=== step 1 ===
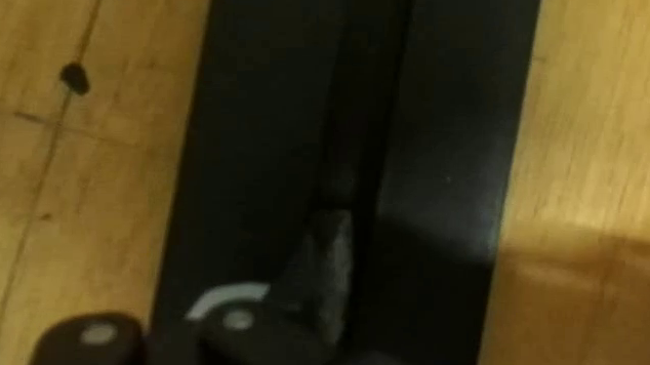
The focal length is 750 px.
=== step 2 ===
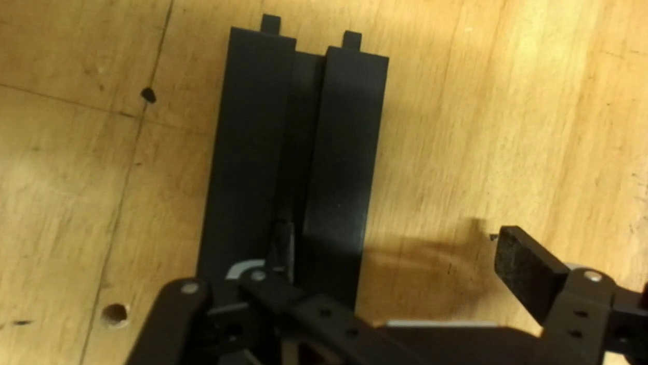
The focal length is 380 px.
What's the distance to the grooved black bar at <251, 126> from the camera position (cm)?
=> Roughly 15 centimeters
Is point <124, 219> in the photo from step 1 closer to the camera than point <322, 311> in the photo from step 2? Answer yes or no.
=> No
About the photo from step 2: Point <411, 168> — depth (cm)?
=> Roughly 17 centimeters
